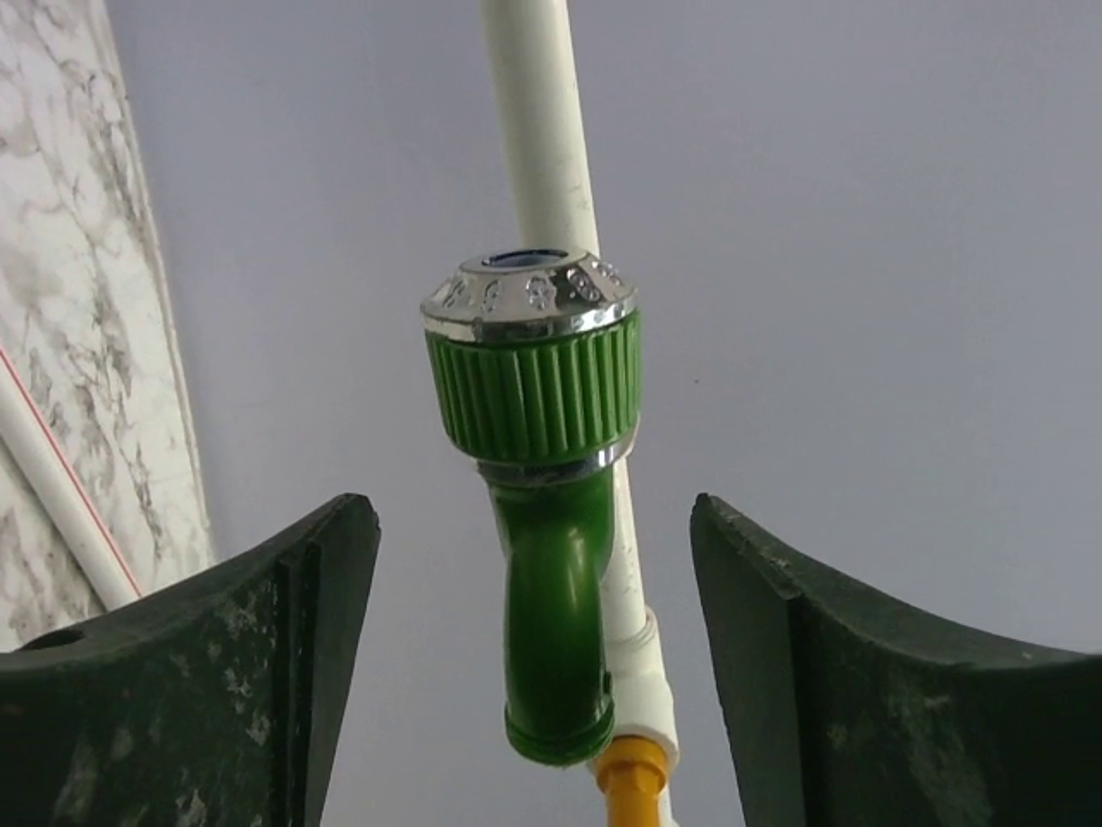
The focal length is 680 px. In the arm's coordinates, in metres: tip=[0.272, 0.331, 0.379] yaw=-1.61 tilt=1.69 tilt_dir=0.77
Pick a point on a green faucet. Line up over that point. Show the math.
Green faucet: at (529, 328)
Spot straight below the gripper: left of the image
Offset right in the image ~ -0.034 m (measured parallel to the ground, though from here the point appears right of the landing spot)
Offset up in the image ~ -0.043 m
Image right, in the arm's axes = (cos(yaw), sin(yaw)) = (cos(-1.61), sin(-1.61)) = (-0.039, -0.999)
Image up, in the arm's axes = (-sin(yaw), cos(yaw)) = (0.999, -0.039)
Move = offset right * image right + offset up * image up = -0.034 * (-0.039, -0.999) + (-0.043) * (0.999, -0.039) = (-0.042, 0.036) m
Goal = tip + move = (0.272, 0.331) + (-0.042, 0.036) = (0.230, 0.367) m
Distance to move = sqrt((-0.042)**2 + 0.036**2) = 0.055 m
Lined up before moving (within 0.02 m)? 0.055 >= 0.02, so no
